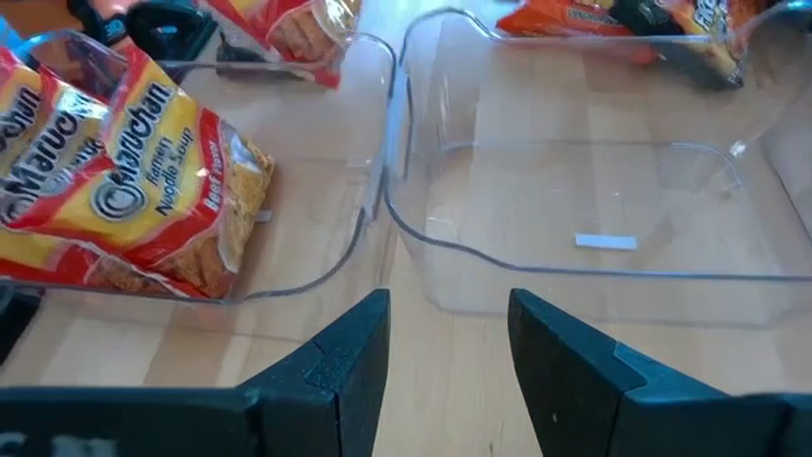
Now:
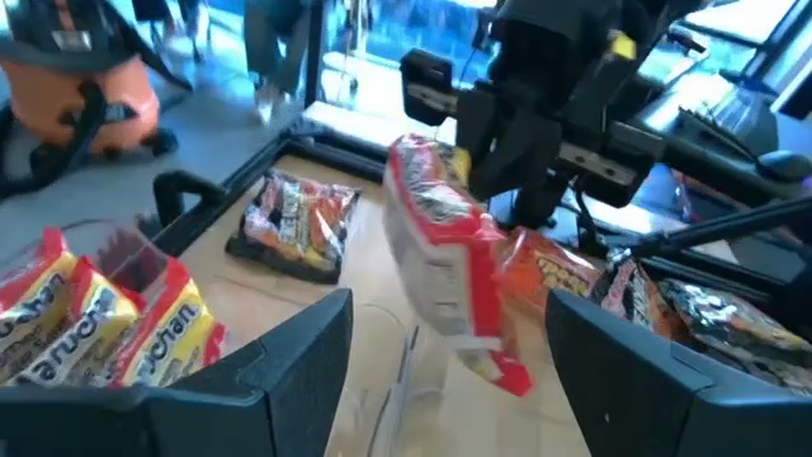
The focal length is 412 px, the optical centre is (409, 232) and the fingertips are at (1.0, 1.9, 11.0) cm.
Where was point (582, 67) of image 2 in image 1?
out of view
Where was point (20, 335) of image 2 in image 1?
[12, 144]
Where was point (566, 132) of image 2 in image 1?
out of view
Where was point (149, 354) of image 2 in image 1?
[129, 130]
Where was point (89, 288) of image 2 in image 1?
[57, 91]
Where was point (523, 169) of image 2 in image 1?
out of view
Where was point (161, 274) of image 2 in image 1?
[125, 73]
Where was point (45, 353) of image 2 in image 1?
[31, 146]
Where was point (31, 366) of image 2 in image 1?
[23, 157]
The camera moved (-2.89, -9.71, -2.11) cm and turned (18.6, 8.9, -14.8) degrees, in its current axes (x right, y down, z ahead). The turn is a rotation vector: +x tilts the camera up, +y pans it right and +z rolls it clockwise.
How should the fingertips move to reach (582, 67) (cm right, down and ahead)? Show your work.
Match in image 1: out of view, so can't triangulate
Depth by eye ~ 25.3 cm
Right of the camera = (x - centre x) * depth / focal length = (582 - 409) * 25.3 / 412 = 10.6 cm
Down from the camera = (y - centre y) * depth / focal length = (67 - 232) * 25.3 / 412 = -10.1 cm
From the fingertips = (right, down, depth) - fingertips = (10.6, -10.1, 25.3) - (1.0, 1.9, 11.0) = (9.6, -12.0, 14.3) cm
Is that point where the fingertips would close? no
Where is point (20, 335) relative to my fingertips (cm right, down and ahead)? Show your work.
Match in image 1: (12, 144)
Lens distortion: small
Without the rotation = (12, 144) rotated by (-18.6, -8.9, 14.8) degrees = (-77, 156)
Shift in y = 156 - 335 = -179 px
Pixels from centre = 156 - 232 = -76 px
Depth = (focal length * move down - pixels from centre * move ahead) / shift = (412 * (-9.71) - (-76) * (-2.11)) / (-179) = (-4000.52 - 160.36) / (-179) = -4160.88 / (-179) = 23.2 cm
Right of the camera ~ -22.2 cm
Down from the camera ~ 5.9 cm
From the fingertips = (right, down, depth) - fingertips = (-22.2, 5.9, 23.2) - (1.0, 1.9, 11.0) = (-23.2, 4.0, 12.2) cm
Is that point where the fingertips would close? no
